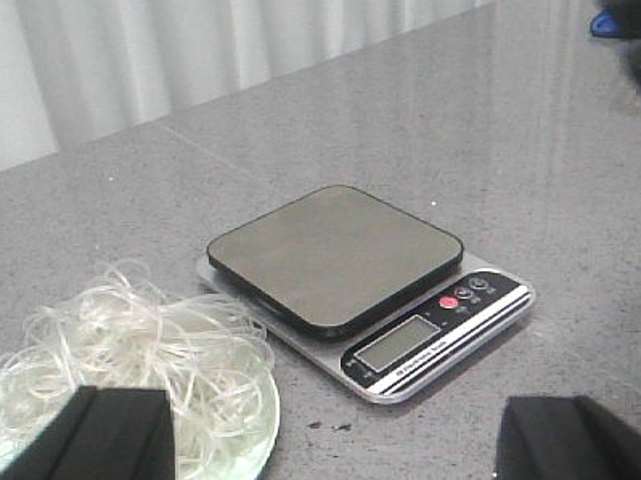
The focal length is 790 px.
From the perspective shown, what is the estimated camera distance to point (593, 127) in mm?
758

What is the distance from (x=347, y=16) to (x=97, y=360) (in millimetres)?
706

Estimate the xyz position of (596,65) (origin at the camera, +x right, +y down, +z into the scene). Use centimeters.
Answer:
(31.5, -19.9, 89.9)

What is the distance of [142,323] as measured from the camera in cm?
40.4

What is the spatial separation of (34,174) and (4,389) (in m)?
0.407

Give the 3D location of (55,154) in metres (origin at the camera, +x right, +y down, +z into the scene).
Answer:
(-0.265, -0.085, 0.802)

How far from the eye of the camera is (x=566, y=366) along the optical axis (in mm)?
471

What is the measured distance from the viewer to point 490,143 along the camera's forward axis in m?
0.745

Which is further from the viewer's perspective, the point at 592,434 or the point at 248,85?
the point at 248,85

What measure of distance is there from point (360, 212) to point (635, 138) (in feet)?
1.019

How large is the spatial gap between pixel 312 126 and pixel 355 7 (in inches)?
10.14

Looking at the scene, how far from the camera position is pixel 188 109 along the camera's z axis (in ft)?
2.894

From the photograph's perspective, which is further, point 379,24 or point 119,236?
point 379,24

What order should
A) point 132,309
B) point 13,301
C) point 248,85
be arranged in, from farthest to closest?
point 248,85
point 13,301
point 132,309

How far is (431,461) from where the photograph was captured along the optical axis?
41.7 cm

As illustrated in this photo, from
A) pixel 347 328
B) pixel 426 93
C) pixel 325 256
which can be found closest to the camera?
pixel 347 328

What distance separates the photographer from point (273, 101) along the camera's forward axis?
88.1 cm

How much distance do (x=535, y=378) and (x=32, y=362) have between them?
281 millimetres

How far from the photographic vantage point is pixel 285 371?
487mm

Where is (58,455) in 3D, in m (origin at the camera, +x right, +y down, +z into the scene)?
(-0.031, 0.025, 0.094)

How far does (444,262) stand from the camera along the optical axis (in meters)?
0.515

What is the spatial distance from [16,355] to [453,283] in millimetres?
291

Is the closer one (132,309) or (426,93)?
(132,309)
